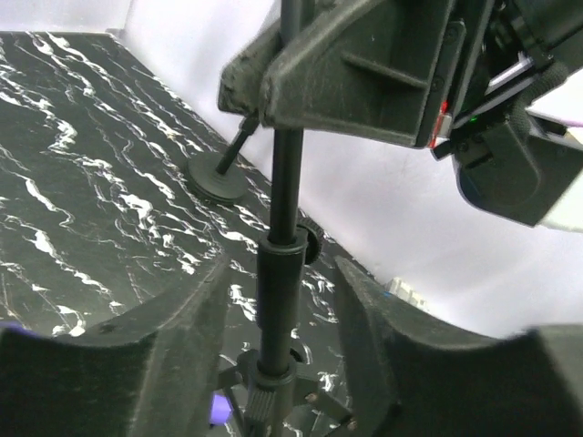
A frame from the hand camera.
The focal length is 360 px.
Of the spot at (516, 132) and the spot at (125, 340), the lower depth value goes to the spot at (125, 340).
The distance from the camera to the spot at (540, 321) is 0.611 m.
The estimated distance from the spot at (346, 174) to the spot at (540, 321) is 0.423 m.
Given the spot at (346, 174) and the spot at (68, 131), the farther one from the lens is the spot at (346, 174).
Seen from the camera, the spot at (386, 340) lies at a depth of 0.072 m.
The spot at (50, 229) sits 0.385 m from the camera.
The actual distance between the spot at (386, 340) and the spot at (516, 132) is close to 0.189 m.
